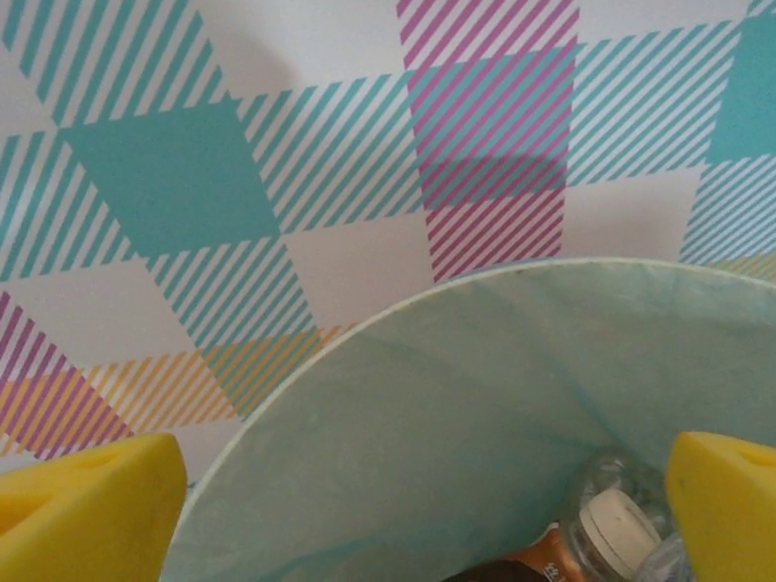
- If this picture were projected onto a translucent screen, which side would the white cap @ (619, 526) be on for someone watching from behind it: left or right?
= left
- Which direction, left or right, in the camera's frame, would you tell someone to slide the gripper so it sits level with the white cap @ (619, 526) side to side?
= right
